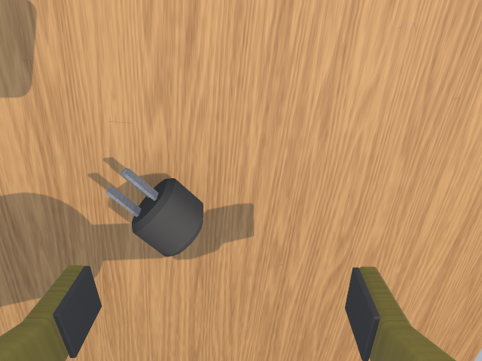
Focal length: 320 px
**what depth is the plug at (163, 213) at**
About 14.5 centimetres.

**What's the distance from my viewpoint to the spot at (267, 128)?**
It's about 16.8 centimetres away.

**Depth-wise, the spot at (328, 316) or the spot at (92, 158): which comes first?**
The spot at (92, 158), it seems.

**What's the camera's distance to the spot at (148, 216)?**
It's about 14.4 centimetres away.

